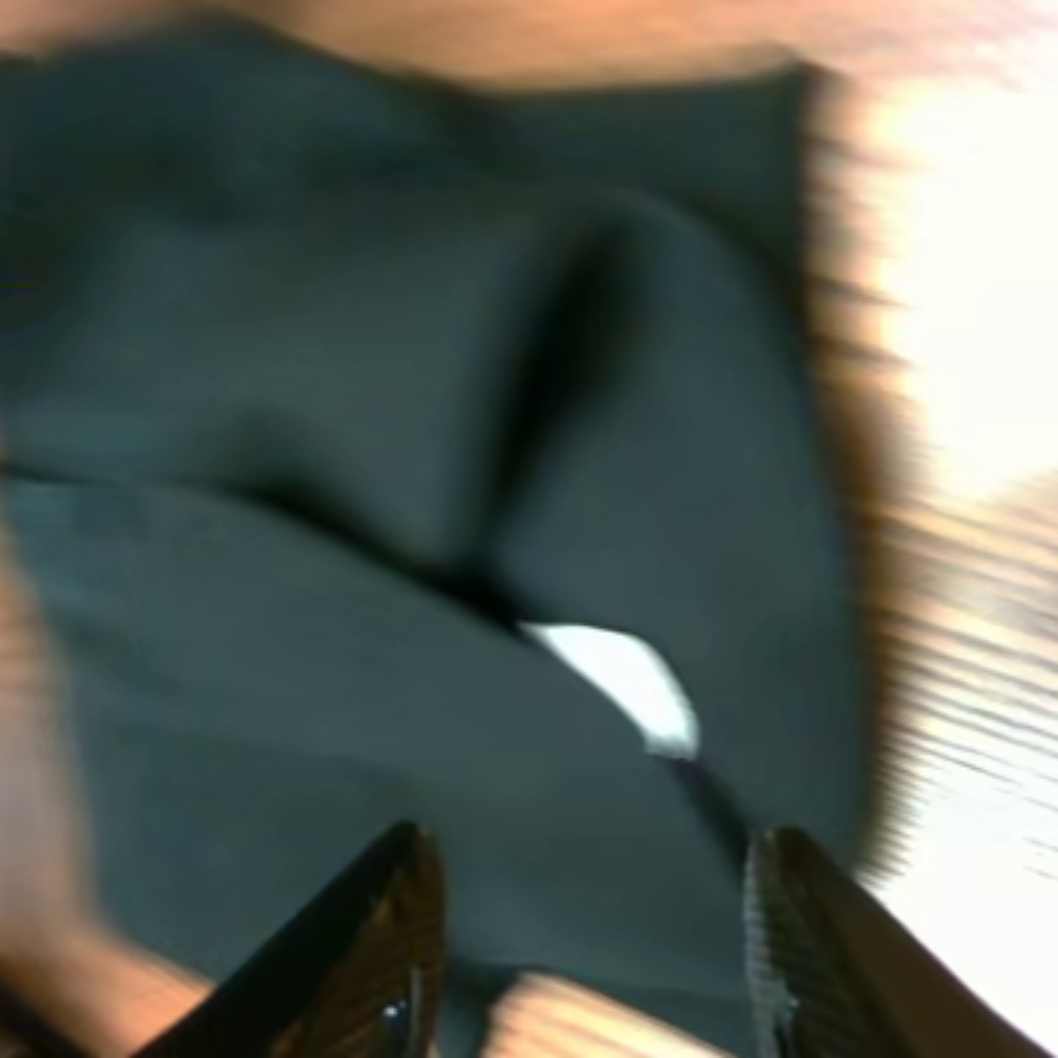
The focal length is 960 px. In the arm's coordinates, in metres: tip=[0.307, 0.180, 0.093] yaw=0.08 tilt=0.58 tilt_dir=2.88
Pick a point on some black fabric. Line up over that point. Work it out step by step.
Black fabric: pixel (395, 348)
Going straight down, the gripper lands at: (876, 603)
Offset right in the image ≈ -0.090 m
Offset up in the image ≈ 0.045 m
Image right, in the arm's axes = (cos(yaw), sin(yaw)) = (cos(0.08), sin(0.08)) = (0.997, 0.080)
Image up, in the arm's axes = (-sin(yaw), cos(yaw)) = (-0.080, 0.997)
Move = offset right × image right + offset up × image up = -0.090 × (0.997, 0.080) + 0.045 × (-0.080, 0.997) = (-0.093, 0.038) m
Goal = tip + move = (0.307, 0.180) + (-0.093, 0.038) = (0.214, 0.218) m
Length of the move = √((-0.093)² + 0.038²) = 0.100 m
Lined up before moving (within 0.02 m)? 0.100 ≥ 0.02, so no
